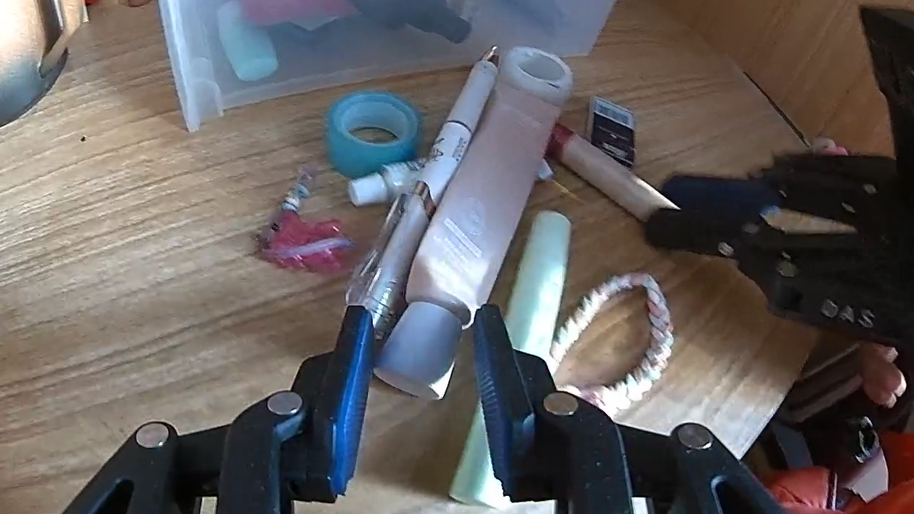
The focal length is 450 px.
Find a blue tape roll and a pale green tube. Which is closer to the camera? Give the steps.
Blue tape roll: pixel (352, 155), depth ≈ 16.9 cm
Pale green tube: pixel (534, 306), depth ≈ 13.8 cm
Compare the depths: 13.8 < 16.9
Answer: pale green tube
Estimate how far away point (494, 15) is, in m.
0.216
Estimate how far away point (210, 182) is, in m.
0.165
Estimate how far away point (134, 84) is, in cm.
19.3
